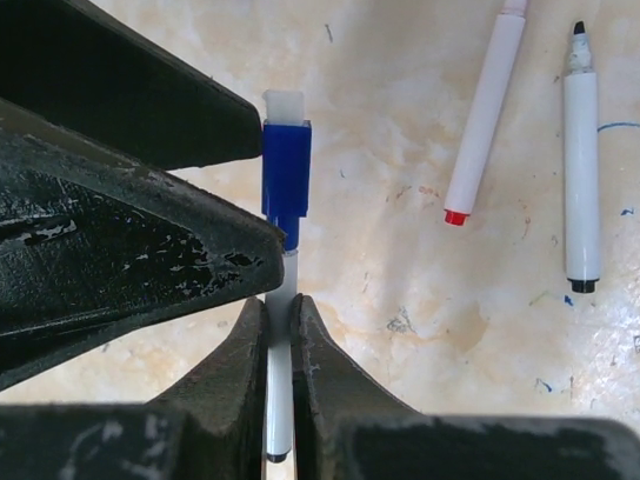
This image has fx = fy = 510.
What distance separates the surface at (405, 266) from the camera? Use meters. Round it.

0.20 m

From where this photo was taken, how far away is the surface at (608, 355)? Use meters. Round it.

0.18 m

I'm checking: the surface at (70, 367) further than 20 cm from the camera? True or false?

True

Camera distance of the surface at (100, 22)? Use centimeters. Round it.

10 cm

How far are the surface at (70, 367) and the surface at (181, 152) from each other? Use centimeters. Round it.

23 cm

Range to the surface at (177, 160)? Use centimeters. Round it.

13 cm

